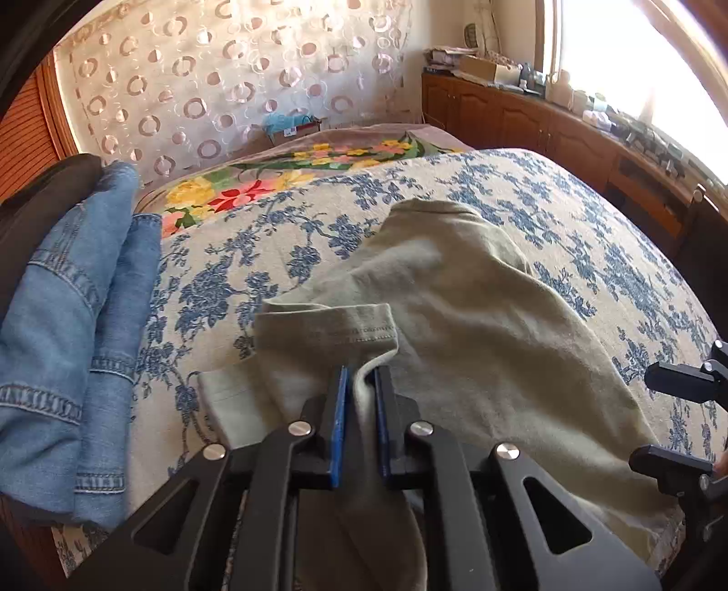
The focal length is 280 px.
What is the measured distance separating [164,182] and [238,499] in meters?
2.092

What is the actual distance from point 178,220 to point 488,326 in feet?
3.137

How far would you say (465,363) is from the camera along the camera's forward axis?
0.407 ft

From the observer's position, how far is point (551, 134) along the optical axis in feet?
3.080

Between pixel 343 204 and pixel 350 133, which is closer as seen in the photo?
pixel 343 204

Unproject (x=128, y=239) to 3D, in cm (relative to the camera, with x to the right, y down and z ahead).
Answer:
(-19.2, -5.2, 16.6)

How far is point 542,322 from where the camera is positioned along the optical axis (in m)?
0.120

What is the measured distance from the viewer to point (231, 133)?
142.8cm

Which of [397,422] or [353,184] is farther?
[353,184]

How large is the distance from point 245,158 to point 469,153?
1037 mm

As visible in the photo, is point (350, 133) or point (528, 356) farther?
point (350, 133)

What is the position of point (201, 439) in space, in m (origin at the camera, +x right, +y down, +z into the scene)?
(-0.085, 0.073, 0.117)

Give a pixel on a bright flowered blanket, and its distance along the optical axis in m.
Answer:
[253,190], 0.846 m

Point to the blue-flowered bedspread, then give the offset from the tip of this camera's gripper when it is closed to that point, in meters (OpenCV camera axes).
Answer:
(591, 237), offset (0.225, -0.098, 0.069)

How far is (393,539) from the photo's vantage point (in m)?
0.072

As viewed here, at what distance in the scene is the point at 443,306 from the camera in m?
0.143

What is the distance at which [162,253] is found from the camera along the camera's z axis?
0.220 metres

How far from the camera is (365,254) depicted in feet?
0.602

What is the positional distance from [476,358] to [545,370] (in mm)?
36
